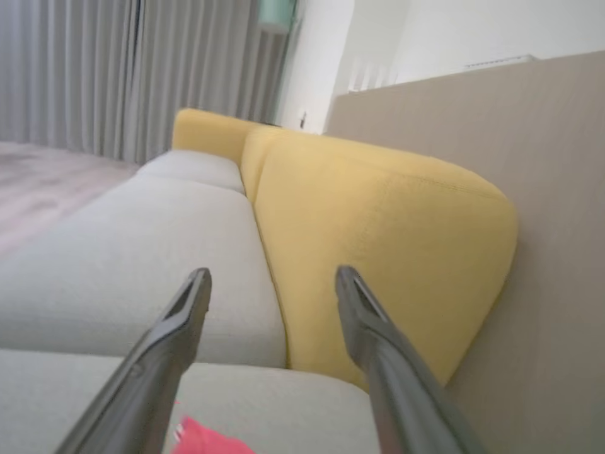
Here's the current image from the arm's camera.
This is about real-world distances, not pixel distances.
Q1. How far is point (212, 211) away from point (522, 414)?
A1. 90.6 cm.

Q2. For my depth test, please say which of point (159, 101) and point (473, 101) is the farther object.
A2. Point (159, 101).

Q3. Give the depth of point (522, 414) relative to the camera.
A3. 48.1 cm.

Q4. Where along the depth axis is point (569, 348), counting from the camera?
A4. 45.1 cm.

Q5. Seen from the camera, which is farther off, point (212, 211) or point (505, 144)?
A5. Point (212, 211).

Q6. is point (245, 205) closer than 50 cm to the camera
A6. No.

